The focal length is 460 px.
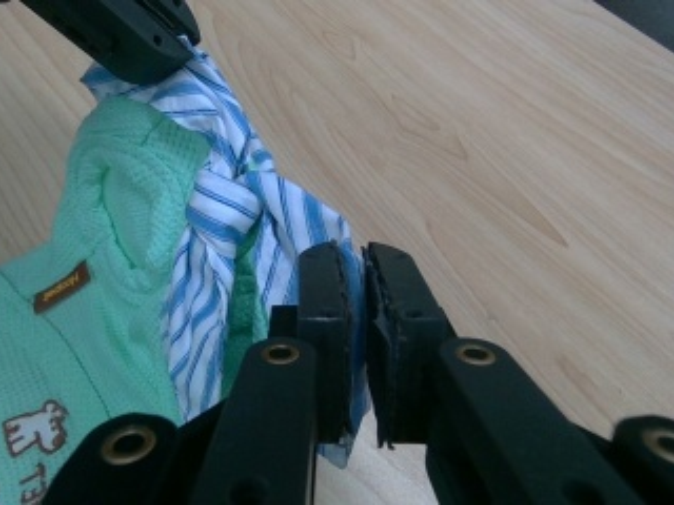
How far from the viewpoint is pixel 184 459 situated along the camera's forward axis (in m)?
0.057

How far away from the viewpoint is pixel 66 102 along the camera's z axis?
257mm

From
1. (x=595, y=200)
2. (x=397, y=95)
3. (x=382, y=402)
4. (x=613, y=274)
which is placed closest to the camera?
(x=382, y=402)

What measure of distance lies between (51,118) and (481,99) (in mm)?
256

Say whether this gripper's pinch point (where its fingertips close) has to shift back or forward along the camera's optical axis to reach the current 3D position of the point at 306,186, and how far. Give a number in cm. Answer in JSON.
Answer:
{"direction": "forward", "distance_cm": 13.5}

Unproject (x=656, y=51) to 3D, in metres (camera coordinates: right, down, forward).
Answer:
(0.219, -0.139, 0.325)

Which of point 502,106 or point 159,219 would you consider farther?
point 502,106

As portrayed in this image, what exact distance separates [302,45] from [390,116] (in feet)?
0.260

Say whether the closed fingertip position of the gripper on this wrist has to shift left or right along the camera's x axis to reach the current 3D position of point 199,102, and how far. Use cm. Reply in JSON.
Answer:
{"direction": "left", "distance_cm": 4.2}

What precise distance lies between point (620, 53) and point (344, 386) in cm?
34.9

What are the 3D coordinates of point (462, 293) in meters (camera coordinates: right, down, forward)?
(0.061, 0.020, 0.229)

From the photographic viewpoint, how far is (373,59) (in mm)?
296

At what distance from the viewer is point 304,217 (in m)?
0.094

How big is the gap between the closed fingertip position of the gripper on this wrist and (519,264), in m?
0.156

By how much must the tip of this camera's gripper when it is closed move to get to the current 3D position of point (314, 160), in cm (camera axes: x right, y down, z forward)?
(-1.6, -5.8, 14.3)

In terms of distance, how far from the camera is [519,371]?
6.7 cm

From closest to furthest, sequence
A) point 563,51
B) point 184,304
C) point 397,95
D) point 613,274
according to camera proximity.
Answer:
point 184,304 < point 613,274 < point 397,95 < point 563,51

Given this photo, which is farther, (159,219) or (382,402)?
(159,219)

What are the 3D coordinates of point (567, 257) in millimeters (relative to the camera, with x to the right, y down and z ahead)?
(120, 3, 244)

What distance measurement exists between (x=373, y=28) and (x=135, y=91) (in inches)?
8.60

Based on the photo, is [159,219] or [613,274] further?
[613,274]

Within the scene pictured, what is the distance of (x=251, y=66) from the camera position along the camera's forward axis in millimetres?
284

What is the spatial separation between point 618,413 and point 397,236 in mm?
128

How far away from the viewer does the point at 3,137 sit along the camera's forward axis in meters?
0.242

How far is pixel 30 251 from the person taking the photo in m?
0.214

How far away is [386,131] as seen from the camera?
270 mm

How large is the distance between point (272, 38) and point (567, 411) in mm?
270
